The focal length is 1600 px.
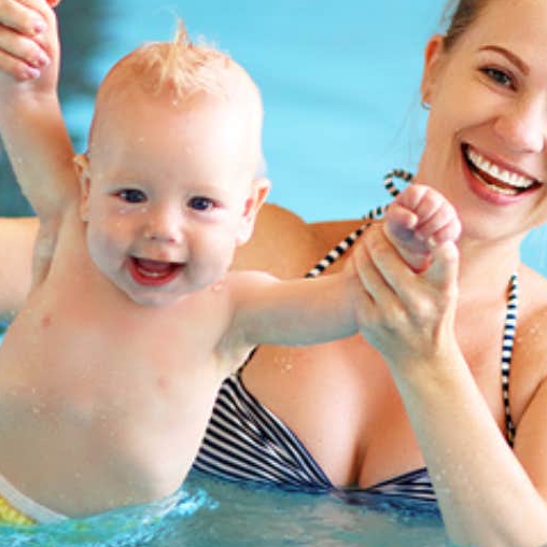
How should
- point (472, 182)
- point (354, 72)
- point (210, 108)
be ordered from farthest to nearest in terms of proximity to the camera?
1. point (354, 72)
2. point (472, 182)
3. point (210, 108)

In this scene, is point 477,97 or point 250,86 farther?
point 477,97

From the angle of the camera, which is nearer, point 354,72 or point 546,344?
point 546,344

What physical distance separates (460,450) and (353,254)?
1.17 ft

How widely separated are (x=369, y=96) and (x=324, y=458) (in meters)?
4.07

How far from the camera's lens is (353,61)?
720 centimetres

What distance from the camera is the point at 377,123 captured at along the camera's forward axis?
6432mm

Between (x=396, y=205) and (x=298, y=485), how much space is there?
80 centimetres

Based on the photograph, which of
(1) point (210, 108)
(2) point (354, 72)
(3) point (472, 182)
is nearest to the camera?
(1) point (210, 108)

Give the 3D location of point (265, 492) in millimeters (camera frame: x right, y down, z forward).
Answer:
(-14, 389, 2847)

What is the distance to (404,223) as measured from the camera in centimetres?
216

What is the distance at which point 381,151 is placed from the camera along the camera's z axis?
6.12 meters

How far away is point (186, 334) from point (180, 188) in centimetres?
27

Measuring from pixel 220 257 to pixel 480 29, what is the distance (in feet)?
2.73

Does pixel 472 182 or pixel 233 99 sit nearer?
pixel 233 99

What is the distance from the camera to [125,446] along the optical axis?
2410mm

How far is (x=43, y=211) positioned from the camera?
2.47 m

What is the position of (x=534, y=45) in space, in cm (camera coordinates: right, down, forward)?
(44, -39, 271)

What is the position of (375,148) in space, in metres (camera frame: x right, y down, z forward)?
(0.39, -0.48, 6.15)

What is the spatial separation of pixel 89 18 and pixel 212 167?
528 cm

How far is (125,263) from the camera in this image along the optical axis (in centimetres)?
228

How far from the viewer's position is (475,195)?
2.67 meters

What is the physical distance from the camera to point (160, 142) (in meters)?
2.21
